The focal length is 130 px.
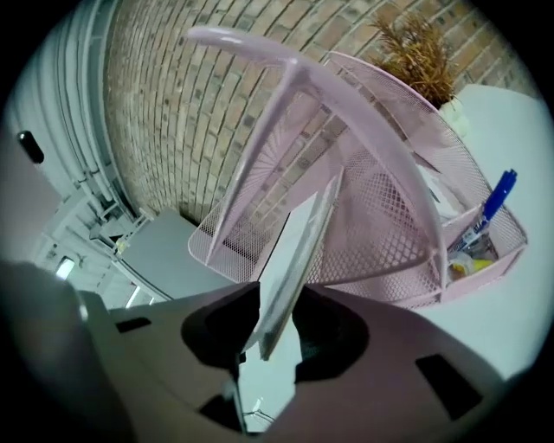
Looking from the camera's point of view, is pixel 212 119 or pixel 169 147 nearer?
pixel 212 119

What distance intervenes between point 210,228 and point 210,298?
155 mm

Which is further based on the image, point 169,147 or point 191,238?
point 169,147

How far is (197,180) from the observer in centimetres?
62.6

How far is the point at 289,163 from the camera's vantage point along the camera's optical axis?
0.437 m

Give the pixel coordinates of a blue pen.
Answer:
[492,204]

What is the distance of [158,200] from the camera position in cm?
92.5

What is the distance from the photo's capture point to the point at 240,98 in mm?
319

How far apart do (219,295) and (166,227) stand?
0.954 m

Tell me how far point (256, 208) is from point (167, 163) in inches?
23.45

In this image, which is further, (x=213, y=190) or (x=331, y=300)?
(x=213, y=190)

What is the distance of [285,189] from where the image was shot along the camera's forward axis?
1.688 feet

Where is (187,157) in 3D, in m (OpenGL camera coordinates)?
(-0.432, 0.292, -0.536)

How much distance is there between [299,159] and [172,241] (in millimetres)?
873

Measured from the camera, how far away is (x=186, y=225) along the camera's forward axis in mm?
814

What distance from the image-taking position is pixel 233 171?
529 millimetres

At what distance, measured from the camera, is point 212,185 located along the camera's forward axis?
2.035ft

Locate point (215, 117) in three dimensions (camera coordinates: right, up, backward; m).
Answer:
(-0.215, 0.361, -0.377)
